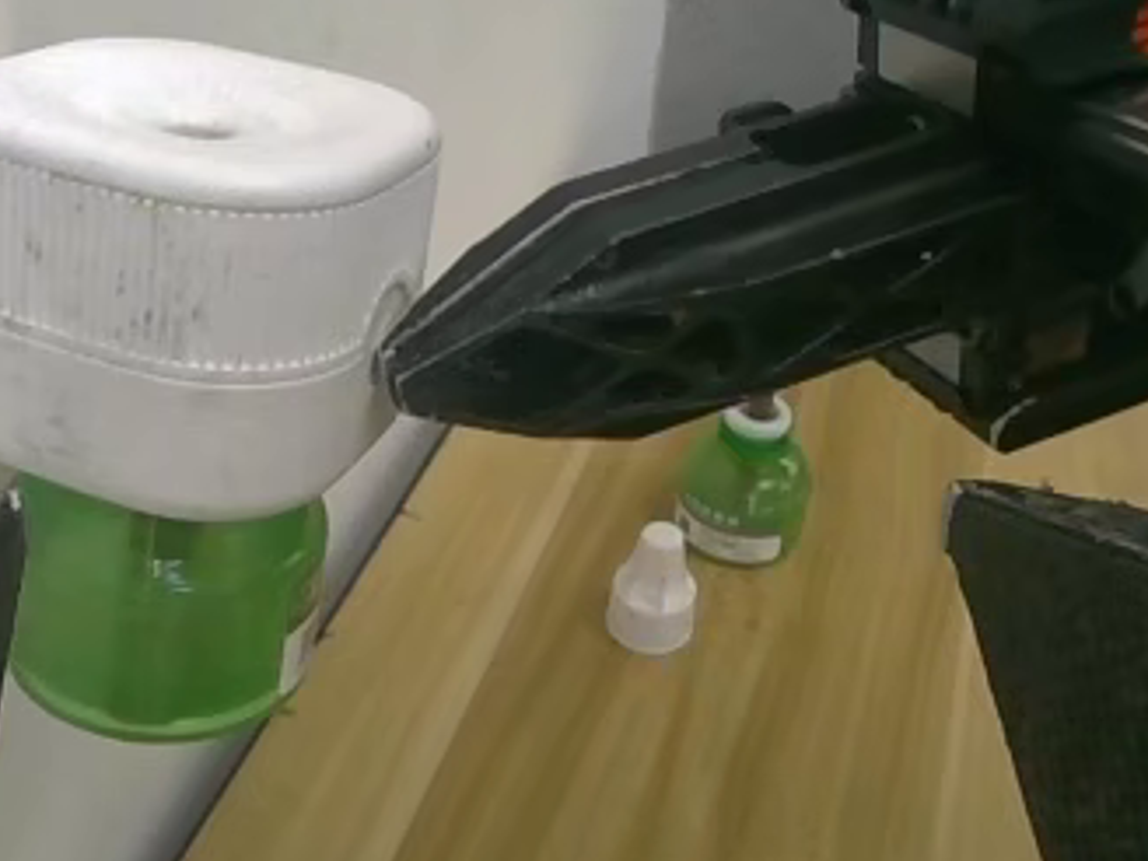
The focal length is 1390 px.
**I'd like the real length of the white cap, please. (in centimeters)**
4.2 cm

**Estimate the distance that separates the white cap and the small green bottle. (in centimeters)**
5.9 cm

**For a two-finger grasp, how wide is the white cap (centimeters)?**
2.8 cm

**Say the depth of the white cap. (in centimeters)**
43.7 cm

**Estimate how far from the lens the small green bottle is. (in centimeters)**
46.7 cm

